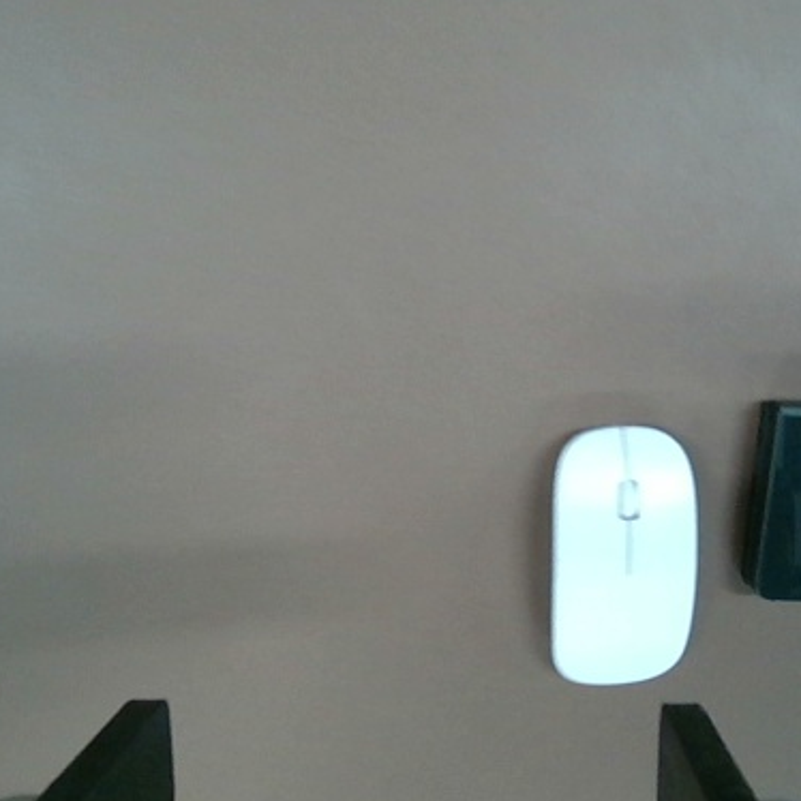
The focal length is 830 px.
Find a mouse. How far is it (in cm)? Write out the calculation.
Position in the image: (624, 495)
Opposite edges: (623, 682), (626, 427)
Apparent size = √((626 - 623)² + (682 - 427)²) = 255 px
Real size ≈ 10.8 cm
Distance = focal length · real size / apparent size = 830 · 10.8 / 255 = 35.2 cm
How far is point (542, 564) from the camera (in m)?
0.350
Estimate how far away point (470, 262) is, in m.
0.321
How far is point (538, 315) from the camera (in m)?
0.327
